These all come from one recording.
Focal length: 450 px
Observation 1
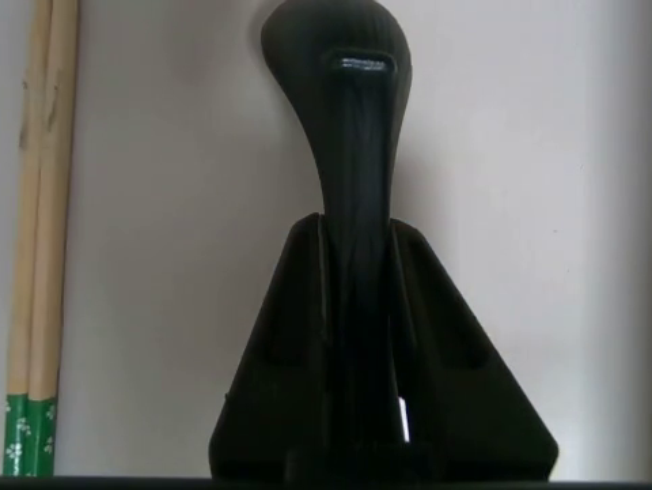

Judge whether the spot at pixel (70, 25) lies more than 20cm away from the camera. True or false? False
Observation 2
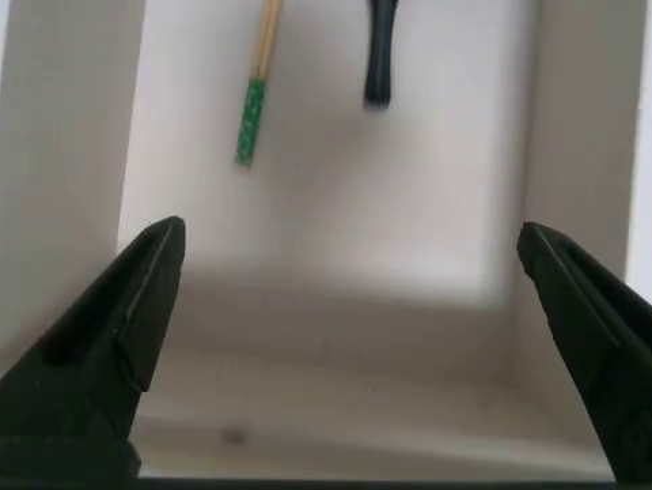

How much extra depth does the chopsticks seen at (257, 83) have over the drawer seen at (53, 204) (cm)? About 7.1cm
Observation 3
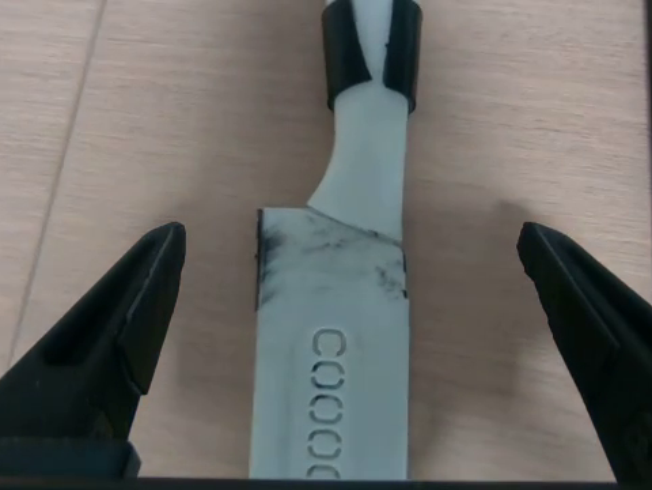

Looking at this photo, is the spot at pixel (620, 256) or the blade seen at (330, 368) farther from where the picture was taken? The spot at pixel (620, 256)
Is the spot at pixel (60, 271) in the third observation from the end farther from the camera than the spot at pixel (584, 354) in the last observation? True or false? True
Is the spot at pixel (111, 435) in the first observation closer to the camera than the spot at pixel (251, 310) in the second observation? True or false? True
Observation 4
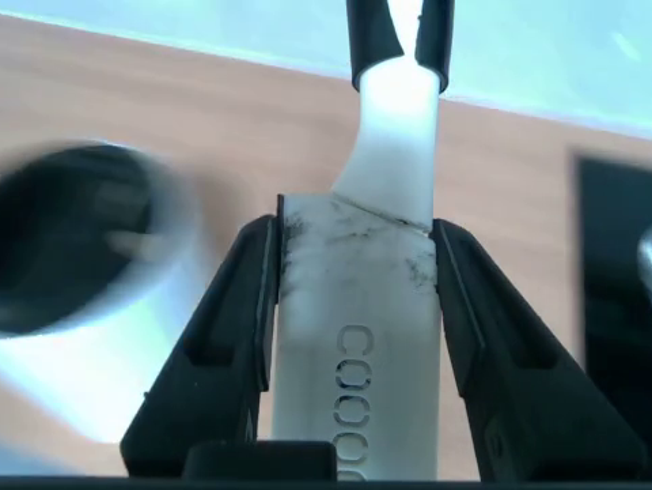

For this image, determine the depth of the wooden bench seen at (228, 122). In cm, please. About 65.6cm
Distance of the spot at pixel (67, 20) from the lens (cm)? About 70.3cm
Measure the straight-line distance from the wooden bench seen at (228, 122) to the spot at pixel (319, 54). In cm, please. About 16.6cm
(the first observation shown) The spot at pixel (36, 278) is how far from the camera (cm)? About 13.5cm
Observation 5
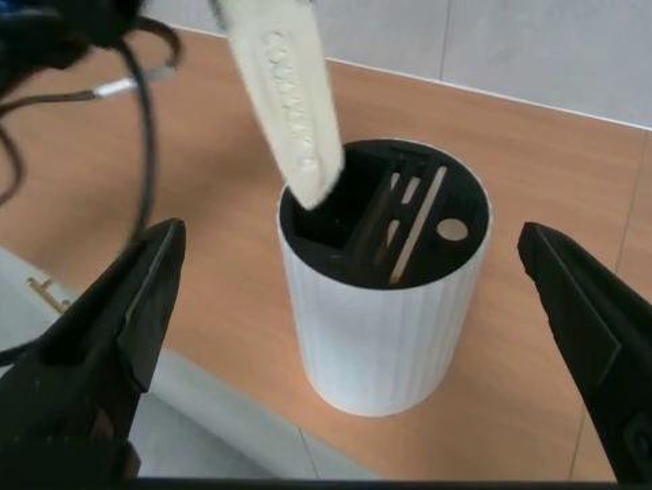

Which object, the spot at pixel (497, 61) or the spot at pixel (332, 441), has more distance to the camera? The spot at pixel (497, 61)
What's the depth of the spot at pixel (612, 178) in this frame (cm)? About 57.8cm
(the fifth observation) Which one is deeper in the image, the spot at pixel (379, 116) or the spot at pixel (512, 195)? The spot at pixel (379, 116)
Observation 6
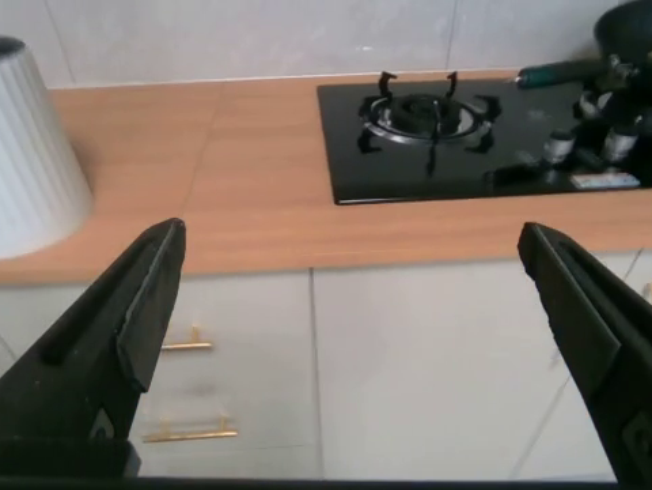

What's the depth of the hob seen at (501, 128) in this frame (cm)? About 66.8cm
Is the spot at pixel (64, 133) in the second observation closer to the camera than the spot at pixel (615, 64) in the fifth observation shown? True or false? True
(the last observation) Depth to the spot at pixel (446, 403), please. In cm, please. About 71.5cm
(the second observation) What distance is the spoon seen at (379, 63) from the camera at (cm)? About 35.9cm
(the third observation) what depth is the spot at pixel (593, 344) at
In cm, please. About 8.9cm
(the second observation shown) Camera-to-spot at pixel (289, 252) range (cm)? About 36.7cm
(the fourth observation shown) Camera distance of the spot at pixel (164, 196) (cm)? About 28.2cm
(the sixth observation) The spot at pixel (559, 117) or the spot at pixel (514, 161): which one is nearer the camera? The spot at pixel (514, 161)
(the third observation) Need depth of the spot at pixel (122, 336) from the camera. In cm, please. About 8.2cm
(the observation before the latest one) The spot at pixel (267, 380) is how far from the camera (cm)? About 44.7cm
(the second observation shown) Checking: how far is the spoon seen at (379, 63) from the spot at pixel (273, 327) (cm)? About 23.6cm
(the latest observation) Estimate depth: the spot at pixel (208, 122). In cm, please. About 72.9cm
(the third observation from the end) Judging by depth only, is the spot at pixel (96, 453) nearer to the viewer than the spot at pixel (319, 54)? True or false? True
